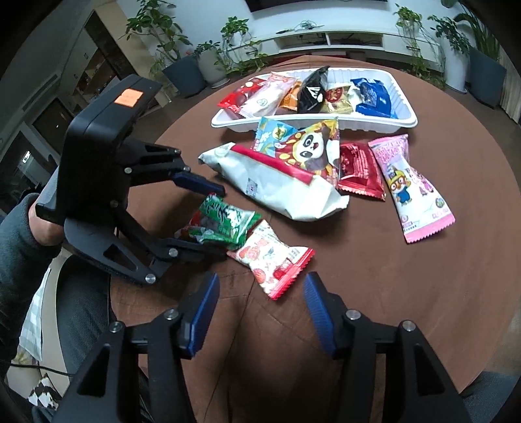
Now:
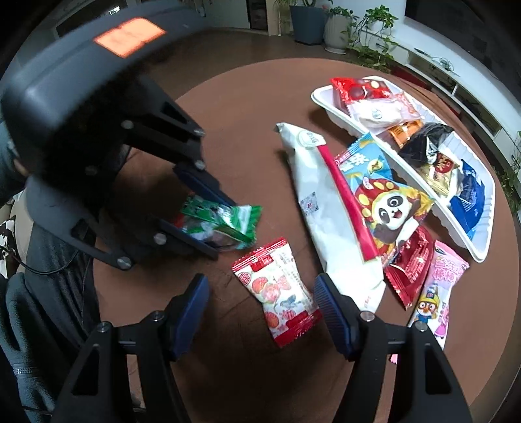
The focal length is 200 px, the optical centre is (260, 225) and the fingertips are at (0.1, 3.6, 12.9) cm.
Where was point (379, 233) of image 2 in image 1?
[311, 166]
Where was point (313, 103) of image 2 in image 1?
[217, 129]
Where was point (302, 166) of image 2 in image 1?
[230, 169]
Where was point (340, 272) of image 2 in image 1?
[299, 207]
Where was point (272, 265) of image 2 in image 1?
[252, 236]
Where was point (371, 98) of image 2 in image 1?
[252, 95]
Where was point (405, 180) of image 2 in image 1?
[309, 124]
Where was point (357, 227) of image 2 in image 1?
[287, 171]
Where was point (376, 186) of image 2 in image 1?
[289, 143]
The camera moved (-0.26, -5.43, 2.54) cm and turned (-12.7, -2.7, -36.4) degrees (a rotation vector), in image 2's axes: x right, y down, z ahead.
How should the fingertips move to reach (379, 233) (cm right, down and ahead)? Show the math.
In image 1: (311, 166)
Lens distortion: large, but it has little effect on this depth
Without the rotation = (311, 166) rotated by (12.7, 2.7, 36.4) degrees = (367, 166)
Shift in y = 166 − 233 = -67 px
Pixels from centre = 166 − 225 = -59 px
Depth = (focal length × move down − pixels from centre × move ahead) / shift = (200 × (-5.43) − (-59) × 2.54) / (-67) = (-1086 − (-149.86)) / (-67) = -936.14 / (-67) = 14.0 cm
Right of the camera ≈ 9.5 cm
Down from the camera ≈ 0.7 cm
Offset = (right, down, depth) − fingertips = (9.5, 0.7, 14.0) − (0.1, 3.6, 12.9) = (9.4, -2.9, 1.1) cm
Would the fingertips close on that exact spot? no
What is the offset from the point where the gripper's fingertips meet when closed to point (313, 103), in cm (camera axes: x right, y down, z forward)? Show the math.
In image 1: (217, 129)
Lens distortion: too large to triangulate
Estimated depth ≈ 24.1 cm
Right of the camera ≈ 7.5 cm
Down from the camera ≈ -17.5 cm
Offset = (right, down, depth) − fingertips = (7.5, -17.5, 24.1) − (0.1, 3.6, 12.9) = (7.4, -21.1, 11.2) cm
Would the fingertips close on that exact spot? no
